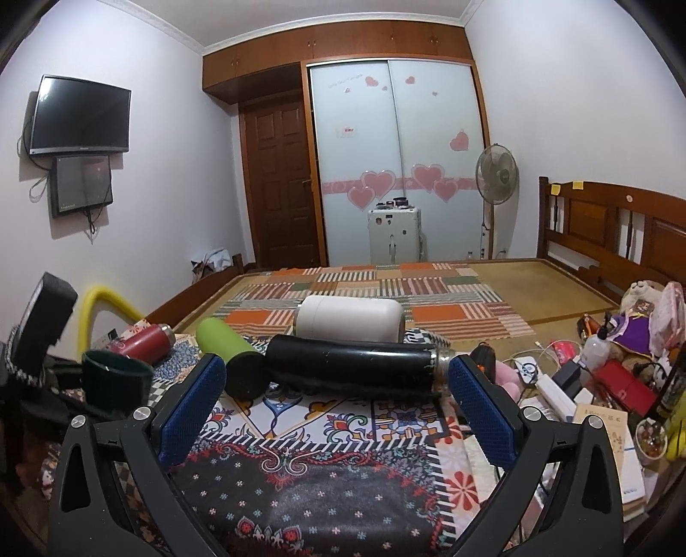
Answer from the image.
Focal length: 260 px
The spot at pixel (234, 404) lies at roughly 0.3 m from the camera.
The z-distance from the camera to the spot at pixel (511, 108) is 1.3 m.
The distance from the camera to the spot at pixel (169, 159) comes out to 1.6 m.
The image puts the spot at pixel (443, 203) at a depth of 2.0 m.
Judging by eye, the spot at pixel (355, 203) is 2.2 m from the camera.
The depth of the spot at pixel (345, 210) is 2.2 m.
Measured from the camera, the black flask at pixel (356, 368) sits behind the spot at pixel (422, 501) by 0.1 m.
